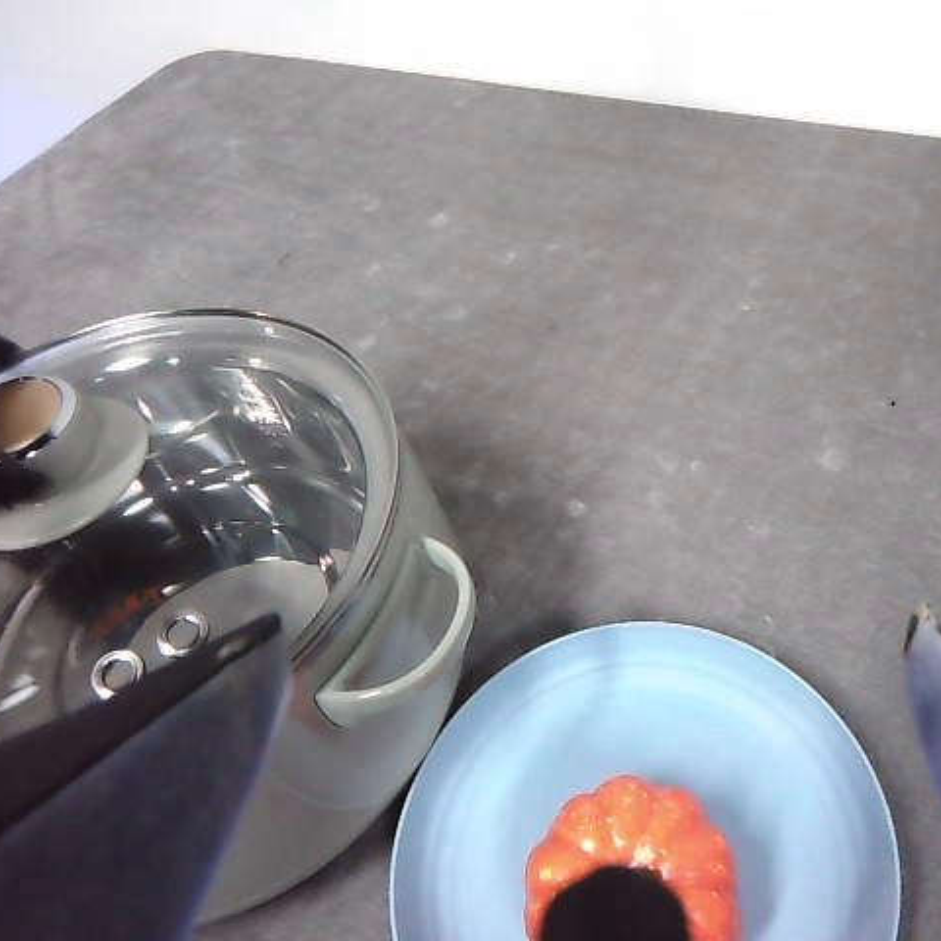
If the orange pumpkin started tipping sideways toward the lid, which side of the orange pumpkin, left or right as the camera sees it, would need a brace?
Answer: left
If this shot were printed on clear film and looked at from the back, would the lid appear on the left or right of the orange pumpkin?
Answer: right
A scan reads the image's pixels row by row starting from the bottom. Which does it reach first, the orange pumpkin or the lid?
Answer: the orange pumpkin
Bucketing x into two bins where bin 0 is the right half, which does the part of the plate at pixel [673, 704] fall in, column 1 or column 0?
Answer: column 0
